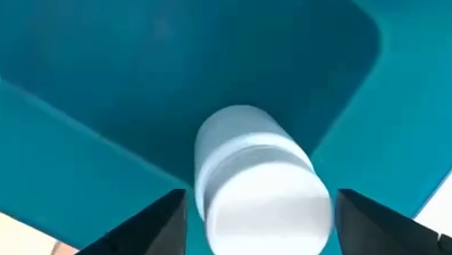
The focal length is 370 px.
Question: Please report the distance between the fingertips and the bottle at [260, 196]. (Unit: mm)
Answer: Roughly 14 millimeters.

